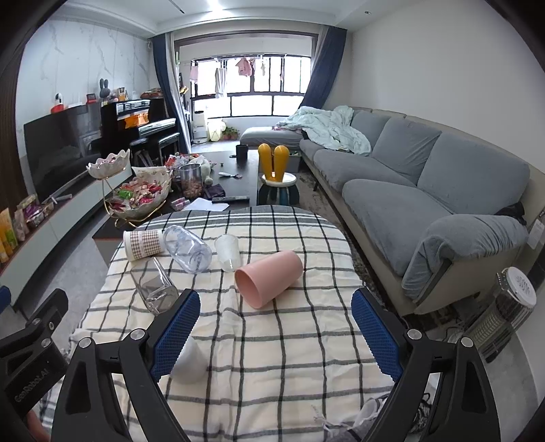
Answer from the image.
1. To get the houndstooth paper cup at (x=140, y=243) sharp after focusing on the white cup at (x=190, y=367), would the focus have to move closer in?
no
2. If the robot grabbed the houndstooth paper cup at (x=140, y=243) when it meant to grab the frosted cup at (x=226, y=244), did it err to the left or right?
left
3. Asked which side of the houndstooth paper cup at (x=140, y=243) the pink cup at (x=260, y=281) is on, which answer would be a lie, right or left?
left
4. If the camera turned away from the white cup at (x=190, y=367) by mistake, from which edge of the view would the white cup at (x=190, y=367) leave, right or left?
left
5. If this photo were printed on thin paper and viewed from the front, which side would the white cup at (x=190, y=367) be on, left or right?
left
